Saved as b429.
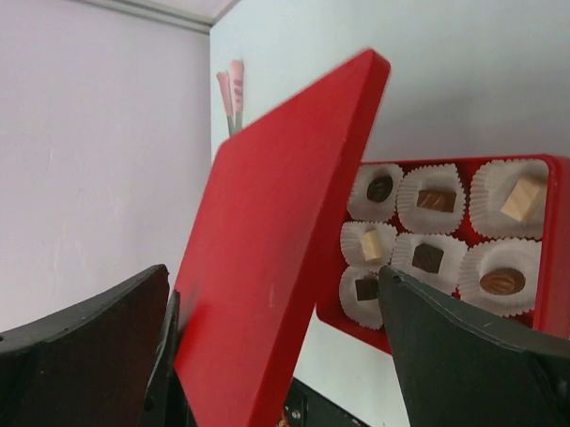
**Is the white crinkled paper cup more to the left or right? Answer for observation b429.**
right

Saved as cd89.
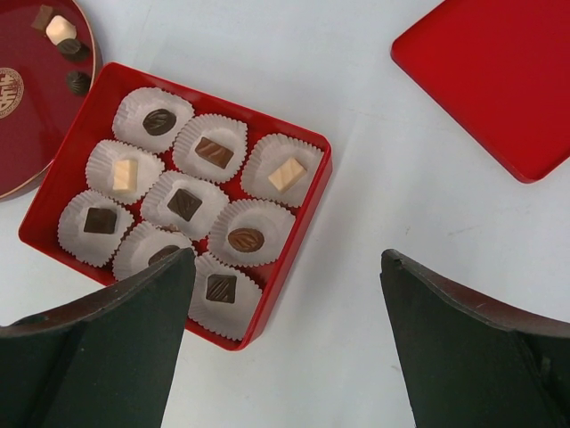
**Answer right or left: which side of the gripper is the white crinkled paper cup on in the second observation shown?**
left

